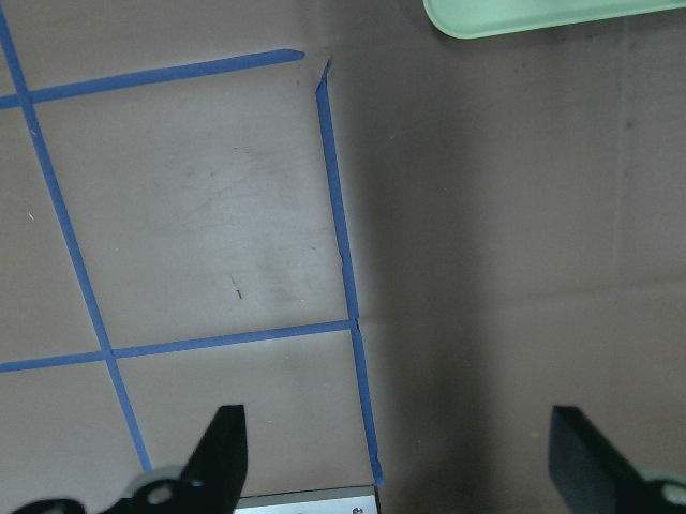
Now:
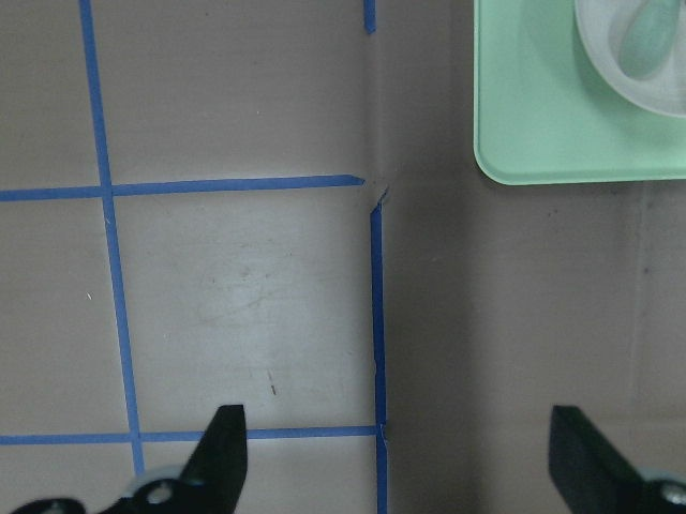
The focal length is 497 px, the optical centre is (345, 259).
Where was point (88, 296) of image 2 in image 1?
[30, 216]
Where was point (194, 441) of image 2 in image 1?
[168, 353]
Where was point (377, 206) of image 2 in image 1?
[322, 81]
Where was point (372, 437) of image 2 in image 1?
[347, 331]
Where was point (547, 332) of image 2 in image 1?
[521, 205]
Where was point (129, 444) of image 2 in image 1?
[103, 362]
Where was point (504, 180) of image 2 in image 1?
[461, 34]
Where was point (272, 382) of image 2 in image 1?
[237, 286]
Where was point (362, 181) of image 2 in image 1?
[302, 54]
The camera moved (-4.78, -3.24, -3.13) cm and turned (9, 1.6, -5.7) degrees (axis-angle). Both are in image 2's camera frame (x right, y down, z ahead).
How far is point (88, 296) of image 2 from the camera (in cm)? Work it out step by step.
In image 1: (30, 216)
Lens distortion: small
Corrected for the turn = (30, 216) rotated by (-9, -1.6, 5.7) degrees = (14, 262)
Parallax in x = 14 - 88 = -74 px
Pixels from centre = 14 - 345 = -331 px
Depth = (focal length * move right - pixels from centre * move ahead) / parallax = (497 * (-4.78) - (-331) * (-3.13)) / (-74) = (-2375.66 - 1036.03) / (-74) = -3411.69 / (-74) = 46.1 cm
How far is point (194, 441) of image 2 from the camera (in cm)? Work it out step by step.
In image 1: (168, 353)
Lens distortion: small
Corrected for the turn = (168, 353) rotated by (-9, -1.6, 5.7) degrees = (132, 418)
Parallax in x = 132 - 194 = -62 px
Pixels from centre = 132 - 345 = -213 px
Depth = (focal length * move right - pixels from centre * move ahead) / parallax = (497 * (-4.78) - (-213) * (-3.13)) / (-62) = (-2375.66 - 666.69) / (-62) = -3042.35 / (-62) = 49.1 cm
